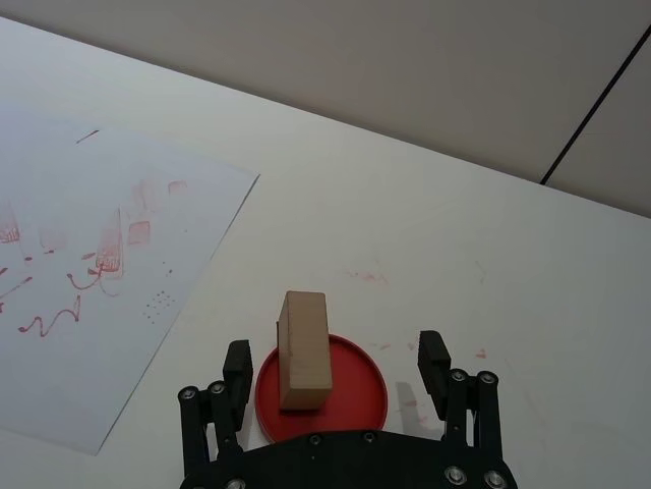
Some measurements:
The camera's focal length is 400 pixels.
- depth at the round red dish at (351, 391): 207 millimetres
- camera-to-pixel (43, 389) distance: 186 millimetres
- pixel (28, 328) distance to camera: 200 millimetres
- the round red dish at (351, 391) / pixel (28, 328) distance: 167 millimetres
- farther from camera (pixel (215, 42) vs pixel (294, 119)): Pixel (215, 42)
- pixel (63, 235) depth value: 230 millimetres
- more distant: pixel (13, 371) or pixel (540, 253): Pixel (540, 253)
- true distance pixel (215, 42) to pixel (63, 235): 242 millimetres
